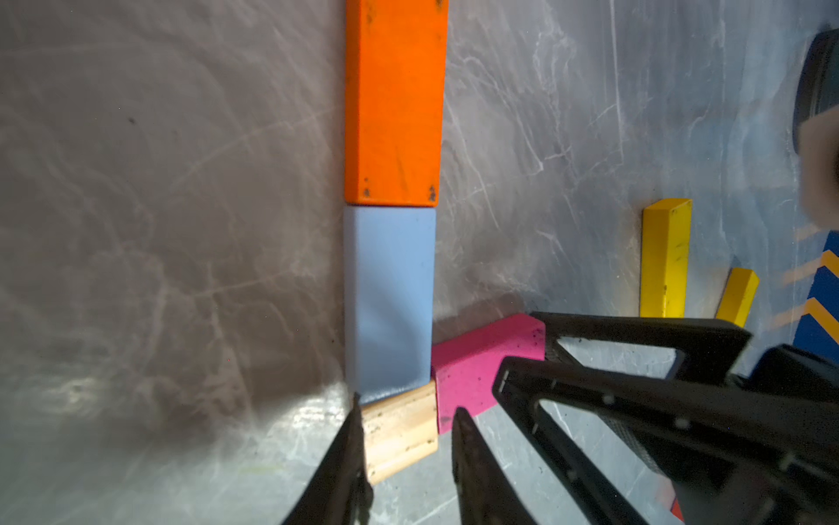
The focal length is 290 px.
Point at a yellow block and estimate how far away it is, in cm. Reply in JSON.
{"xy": [665, 237], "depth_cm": 18.2}
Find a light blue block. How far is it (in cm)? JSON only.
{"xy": [389, 236], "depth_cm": 9.2}
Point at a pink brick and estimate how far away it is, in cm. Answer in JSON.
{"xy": [467, 358], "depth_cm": 11.6}
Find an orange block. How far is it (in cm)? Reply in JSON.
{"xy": [394, 29], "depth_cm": 8.3}
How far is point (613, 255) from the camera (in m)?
0.181
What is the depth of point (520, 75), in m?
0.125
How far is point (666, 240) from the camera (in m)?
0.182
